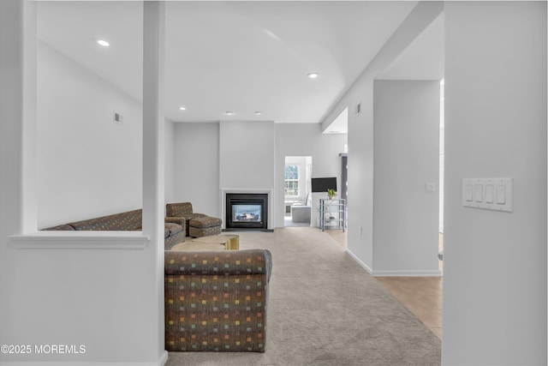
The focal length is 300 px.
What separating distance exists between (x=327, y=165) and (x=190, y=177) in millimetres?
3503

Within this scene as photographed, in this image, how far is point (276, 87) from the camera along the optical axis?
458 centimetres

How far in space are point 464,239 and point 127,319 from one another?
6.13 ft

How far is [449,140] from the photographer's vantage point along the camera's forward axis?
1.39m

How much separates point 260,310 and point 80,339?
1.10 metres

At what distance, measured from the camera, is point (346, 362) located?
6.22 feet

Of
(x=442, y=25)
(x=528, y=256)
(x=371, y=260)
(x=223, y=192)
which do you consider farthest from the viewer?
(x=223, y=192)

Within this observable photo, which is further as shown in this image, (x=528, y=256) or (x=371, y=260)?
(x=371, y=260)

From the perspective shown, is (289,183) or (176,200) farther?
(289,183)

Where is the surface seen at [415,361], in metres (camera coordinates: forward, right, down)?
(1.91, 0.92, 1.15)

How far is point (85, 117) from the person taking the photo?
3.86 m

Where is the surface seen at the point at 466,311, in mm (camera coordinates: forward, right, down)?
(1247, 810, 541)

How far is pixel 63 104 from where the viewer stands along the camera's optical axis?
11.3 feet

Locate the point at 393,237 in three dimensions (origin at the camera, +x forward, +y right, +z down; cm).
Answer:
(362, 146, 66)

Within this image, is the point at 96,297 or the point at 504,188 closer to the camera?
the point at 504,188

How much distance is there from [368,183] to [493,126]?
277cm

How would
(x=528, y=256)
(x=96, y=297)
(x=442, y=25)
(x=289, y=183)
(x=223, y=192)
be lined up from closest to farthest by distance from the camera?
(x=528, y=256)
(x=96, y=297)
(x=442, y=25)
(x=223, y=192)
(x=289, y=183)

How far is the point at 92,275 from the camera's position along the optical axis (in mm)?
1793

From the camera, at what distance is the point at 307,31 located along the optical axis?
2.86 m

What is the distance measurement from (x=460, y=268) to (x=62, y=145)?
3990mm

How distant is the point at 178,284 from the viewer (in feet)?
6.28

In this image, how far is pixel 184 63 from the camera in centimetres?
364

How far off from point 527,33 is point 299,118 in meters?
6.12
